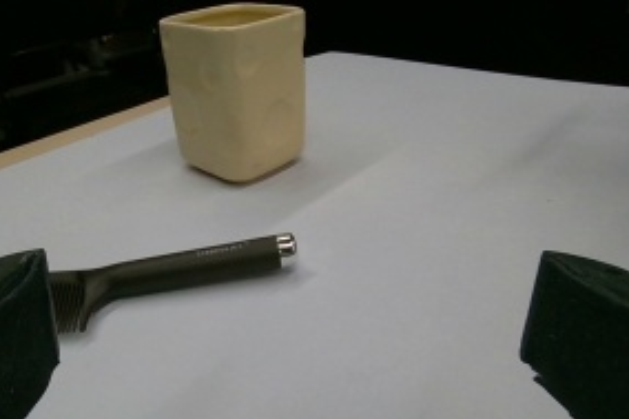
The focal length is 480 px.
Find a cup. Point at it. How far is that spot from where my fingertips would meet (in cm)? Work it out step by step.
Where the fingertips would meet: at (297, 274), depth ≈ 11.2 cm
Cup: at (233, 43), depth ≈ 29.6 cm
Forward = object depth − fingertip depth = 29.6 − 11.2 = 18.4 cm
Right of the fingertips ≈ -2.3 cm
Down from the fingertips ≈ -14.0 cm
Distance = √(forward² + right² + down²) = √(18.4² + (-2.3)² + (-14.0)²) = 23.2 cm
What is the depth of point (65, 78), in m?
1.492
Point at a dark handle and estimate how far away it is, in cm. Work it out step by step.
Position in the image: (240, 260)
Opposite edges: (109, 281), (295, 250)
Size in pixels = √((295 − 109)² + (281 − 250)²) = 189 px
True size ≈ 10.0 cm
Depth = focal length × true size ÷ size in pixels = 480 × 10.0 ÷ 189 = 25.4 cm
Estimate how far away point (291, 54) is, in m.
0.328
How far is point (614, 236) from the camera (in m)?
0.280
